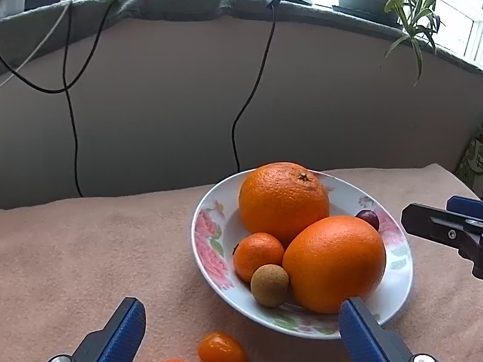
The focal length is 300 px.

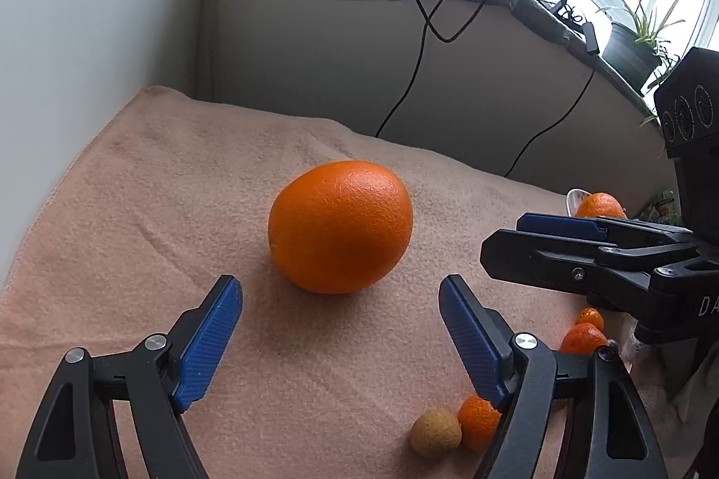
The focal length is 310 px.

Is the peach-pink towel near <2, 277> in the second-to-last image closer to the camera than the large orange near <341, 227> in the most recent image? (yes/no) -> No.
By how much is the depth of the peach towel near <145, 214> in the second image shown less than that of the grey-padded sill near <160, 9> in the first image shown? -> 14 cm.
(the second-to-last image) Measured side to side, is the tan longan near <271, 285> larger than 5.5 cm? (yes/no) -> No.
